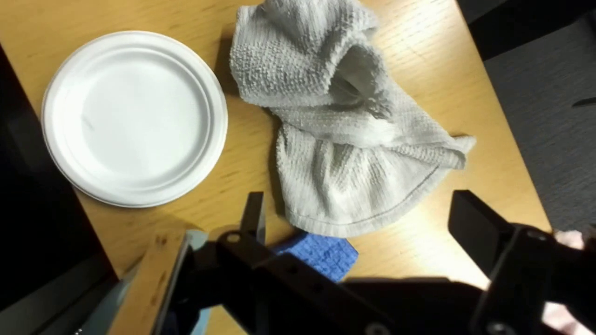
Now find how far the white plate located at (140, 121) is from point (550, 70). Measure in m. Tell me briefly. Looks like 1.435 m.
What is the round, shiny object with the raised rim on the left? It is a white plate, which looks disposable.
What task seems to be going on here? The gripper seems to be handling or tidying things on a table, perhaps picking up or folding the crumpled cloth.
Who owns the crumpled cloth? The photo doesn't show who owns the cloth, so I can't tell.
